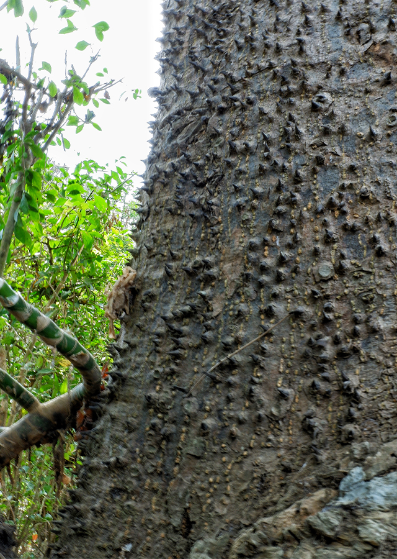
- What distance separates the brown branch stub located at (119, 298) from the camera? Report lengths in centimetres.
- About 133.6cm.
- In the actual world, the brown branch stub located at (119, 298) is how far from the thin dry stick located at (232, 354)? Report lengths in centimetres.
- Estimated: 34.4cm.
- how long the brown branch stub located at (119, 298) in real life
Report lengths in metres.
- It's about 0.171m long.
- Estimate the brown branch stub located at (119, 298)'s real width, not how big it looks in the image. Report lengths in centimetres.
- The brown branch stub located at (119, 298): about 5.7cm.
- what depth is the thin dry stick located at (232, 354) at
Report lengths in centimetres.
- 112.7cm or so.
